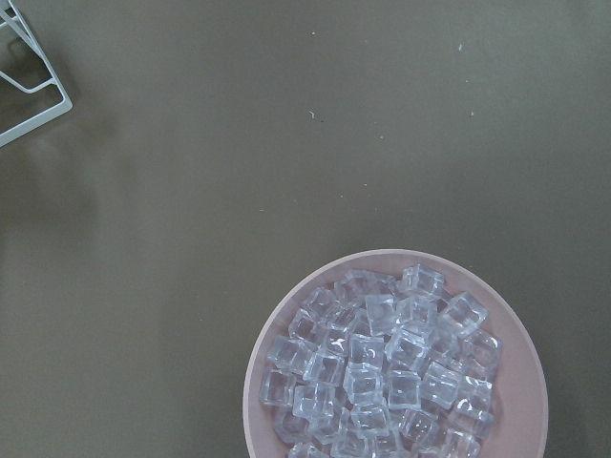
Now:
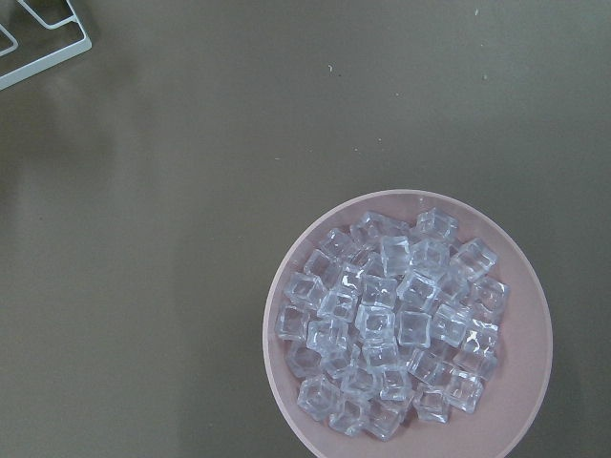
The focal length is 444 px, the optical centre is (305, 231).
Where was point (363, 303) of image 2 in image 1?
[349, 365]
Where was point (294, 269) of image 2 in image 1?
[278, 331]
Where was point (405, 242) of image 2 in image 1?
[391, 300]
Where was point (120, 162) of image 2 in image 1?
[104, 222]
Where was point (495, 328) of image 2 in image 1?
[489, 386]
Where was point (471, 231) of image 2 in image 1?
[459, 285]
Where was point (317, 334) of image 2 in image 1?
[303, 400]
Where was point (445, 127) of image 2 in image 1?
[432, 168]
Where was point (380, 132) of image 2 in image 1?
[365, 176]
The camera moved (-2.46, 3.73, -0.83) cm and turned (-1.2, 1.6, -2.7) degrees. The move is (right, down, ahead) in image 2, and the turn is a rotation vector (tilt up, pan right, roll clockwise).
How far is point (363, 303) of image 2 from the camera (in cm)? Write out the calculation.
Match in image 1: (349, 365)
Lens distortion: small
Corrected for the turn = (349, 365) rotated by (1.2, -1.6, 2.7) degrees = (330, 356)
Disparity in y = 356 − 303 = 53 px
Pixels from centre = 356 − 231 = 125 px
Depth = (focal length × move down − pixels from centre × move ahead) ÷ disparity = (444 × 3.73 − 125 × (-0.83)) ÷ 53 = (1656.12 − (-103.75)) ÷ 53 = 1759.87 ÷ 53 = 33.2 cm
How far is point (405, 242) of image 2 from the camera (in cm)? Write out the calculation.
Match in image 1: (391, 300)
Lens distortion: small
Corrected for the turn = (391, 300) rotated by (1.2, -1.6, 2.7) degrees = (375, 294)
Disparity in y = 294 − 242 = 52 px
Pixels from centre = 294 − 231 = 63 px
Depth = (focal length × move down − pixels from centre × move ahead) ÷ disparity = (444 × 3.73 − 63 × (-0.83)) ÷ 52 = (1656.12 − (-52.29)) ÷ 52 = 1708.41 ÷ 52 = 32.9 cm
